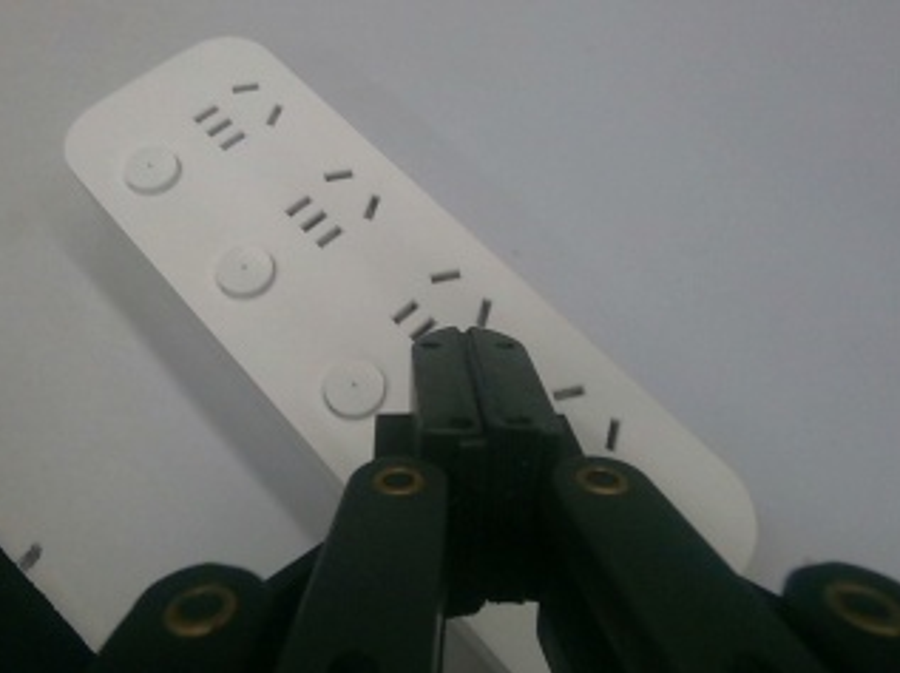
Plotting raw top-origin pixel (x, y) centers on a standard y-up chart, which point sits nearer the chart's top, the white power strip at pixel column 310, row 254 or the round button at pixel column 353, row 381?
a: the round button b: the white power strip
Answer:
a
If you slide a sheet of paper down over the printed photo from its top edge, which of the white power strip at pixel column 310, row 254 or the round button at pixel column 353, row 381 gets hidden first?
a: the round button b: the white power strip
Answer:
b
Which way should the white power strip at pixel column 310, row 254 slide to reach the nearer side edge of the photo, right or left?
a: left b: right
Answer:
a
